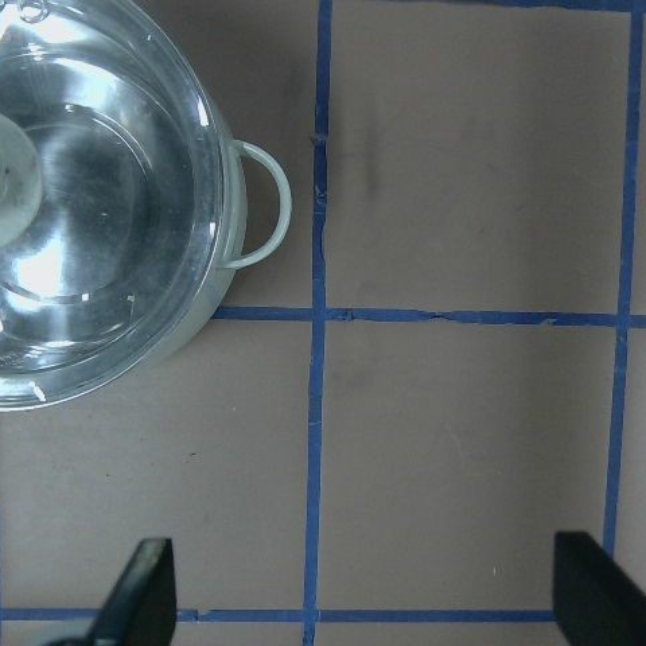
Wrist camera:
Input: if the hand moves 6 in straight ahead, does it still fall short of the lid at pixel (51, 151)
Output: Yes.
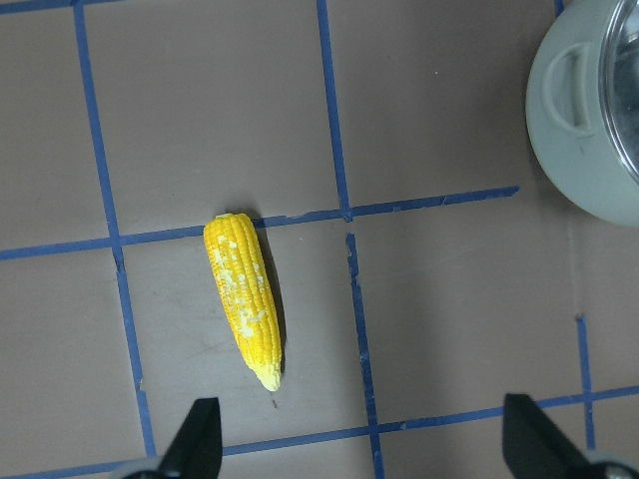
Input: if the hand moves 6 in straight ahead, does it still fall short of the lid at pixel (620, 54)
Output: Yes.
